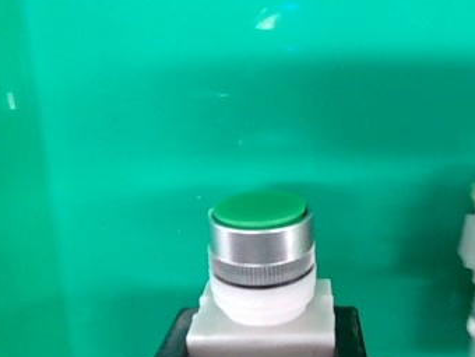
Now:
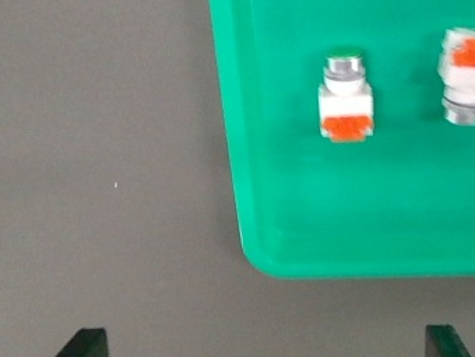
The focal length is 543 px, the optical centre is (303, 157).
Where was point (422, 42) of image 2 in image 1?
[425, 187]
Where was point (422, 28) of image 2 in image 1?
[426, 156]
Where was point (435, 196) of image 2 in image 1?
out of view
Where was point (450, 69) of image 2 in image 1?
out of view
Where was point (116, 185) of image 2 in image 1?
out of view
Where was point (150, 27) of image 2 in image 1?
out of view
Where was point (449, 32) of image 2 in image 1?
out of view
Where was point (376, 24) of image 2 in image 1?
[321, 142]
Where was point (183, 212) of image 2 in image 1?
out of view
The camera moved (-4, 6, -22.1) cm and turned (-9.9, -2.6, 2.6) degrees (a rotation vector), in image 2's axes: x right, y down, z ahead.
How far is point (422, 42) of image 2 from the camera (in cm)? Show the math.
Same point in image 1: (425, 187)
Lens distortion: small
With the camera's turn undone = (425, 187) rotated by (9.9, 2.6, -2.6) degrees = (451, 86)
Shift in y = 86 - 42 = 44 px
Pixels from centre = 86 - 157 = -71 px
Depth = (focal length · move down - pixels from centre · move ahead) / shift = (543 · 6 - (-71) · (-22.1)) / 44 = (3258 - 1569.1) / 44 = 1688.9 / 44 = 38.4 cm
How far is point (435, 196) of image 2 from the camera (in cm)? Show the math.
Same point in image 1: out of view, so can't triangulate
Estimated depth ≈ 44.6 cm
